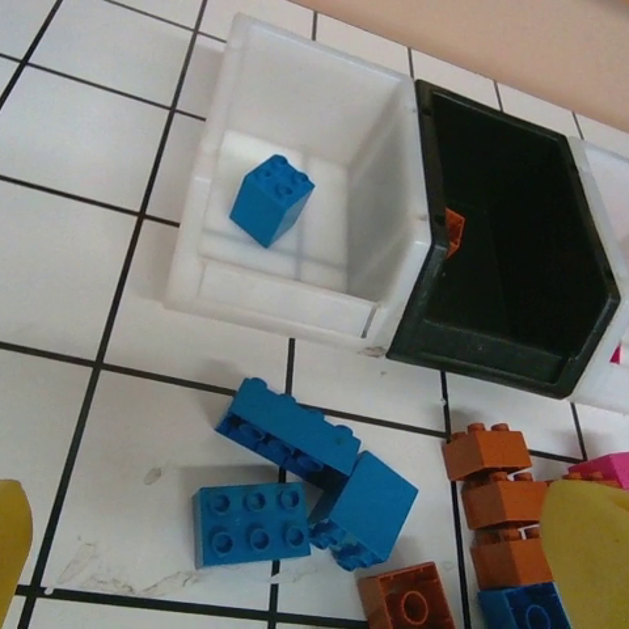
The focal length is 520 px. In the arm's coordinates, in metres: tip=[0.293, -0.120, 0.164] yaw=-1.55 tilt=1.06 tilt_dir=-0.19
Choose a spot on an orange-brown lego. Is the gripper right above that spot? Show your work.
Orange-brown lego: at (476, 452)
Going straight down, the gripper lands at: (156, 583)
Gap right in the image ~ 0.153 m
Gap up in the image ~ 0.063 m
Image right, in the arm's axes = (cos(yaw), sin(yaw)) = (cos(-1.55), sin(-1.55)) = (0.021, -1.000)
Image up, in the arm's axes = (-sin(yaw), cos(yaw)) = (1.000, 0.021)
Move = gap right * image right + gap up * image up = 0.153 * (0.021, -1.000) + 0.063 * (1.000, 0.021) = (0.066, -0.152) m
Target = tip + move = (0.293, -0.120) + (0.066, -0.152) = (0.359, -0.272) m
Length of the move = sqrt(0.066**2 + (-0.152)**2) = 0.166 m
Lined up (within 0.02 m)? 0.166 >= 0.02, so no
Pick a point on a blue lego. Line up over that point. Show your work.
Blue lego: at (274, 190)
Going straight down, the gripper lands at: (156, 583)
Gap right in the image ~ 0.036 m
Gap up in the image ~ 0.199 m
Image right, in the arm's axes = (cos(yaw), sin(yaw)) = (cos(-1.55), sin(-1.55)) = (0.021, -1.000)
Image up, in the arm's axes = (-sin(yaw), cos(yaw)) = (1.000, 0.021)
Move = gap right * image right + gap up * image up = 0.036 * (0.021, -1.000) + 0.199 * (1.000, 0.021) = (0.200, -0.032) m
Target = tip + move = (0.293, -0.120) + (0.200, -0.032) = (0.493, -0.152) m
Length of the move = sqrt(0.200**2 + (-0.032)**2) = 0.203 m
Lined up before moving (within 0.02 m)? 0.203 >= 0.02, so no
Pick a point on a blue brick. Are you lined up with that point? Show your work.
Blue brick: at (245, 523)
Going straight down, the gripper lands at: (156, 583)
Gap right in the image ~ 0.032 m
Gap up in the image ~ 0.022 m
Image right, in the arm's axes = (cos(yaw), sin(yaw)) = (cos(-1.55), sin(-1.55)) = (0.021, -1.000)
Image up, in the arm's axes = (-sin(yaw), cos(yaw)) = (1.000, 0.021)
Move = gap right * image right + gap up * image up = 0.032 * (0.021, -1.000) + 0.022 * (1.000, 0.021) = (0.023, -0.032) m
Target = tip + move = (0.293, -0.120) + (0.023, -0.032) = (0.316, -0.152) m
Length of the move = sqrt(0.023**2 + (-0.032)**2) = 0.039 m
Lined up (within 0.02 m)? 0.039 >= 0.02, so no
